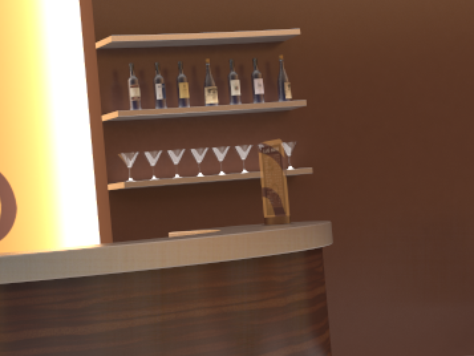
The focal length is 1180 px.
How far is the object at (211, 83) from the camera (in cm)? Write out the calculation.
Opposite edges: (207, 59), (211, 106)
True span ≈ 29.1 cm
Span in pixels = √((211 − 207)² + (106 − 59)²) = 47 px
Distance = focal length × true span ÷ span in pixels = 1180 × 29.1 ÷ 47 = 730.6 cm
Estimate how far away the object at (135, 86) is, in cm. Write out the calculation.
Opposite edges: (131, 62), (135, 110)
True span ≈ 28.7 cm
Span in pixels = √((135 − 131)² + (110 − 62)²) = 48 px
Distance = focal length × true span ÷ span in pixels = 1180 × 28.7 ÷ 48 = 705.5 cm
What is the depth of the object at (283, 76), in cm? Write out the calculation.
Opposite edges: (280, 55), (284, 101)
True span ≈ 28.9 cm
Span in pixels = √((284 − 280)² + (101 − 55)²) = 46 px
Distance = focal length × true span ÷ span in pixels = 1180 × 28.9 ÷ 46 = 741.3 cm
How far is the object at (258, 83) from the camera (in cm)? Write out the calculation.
Opposite edges: (255, 58), (258, 103)
True span ≈ 28.0 cm
Span in pixels = √((258 − 255)² + (103 − 58)²) = 45 px
Distance = focal length × true span ÷ span in pixels = 1180 × 28.0 ÷ 45 = 734.2 cm
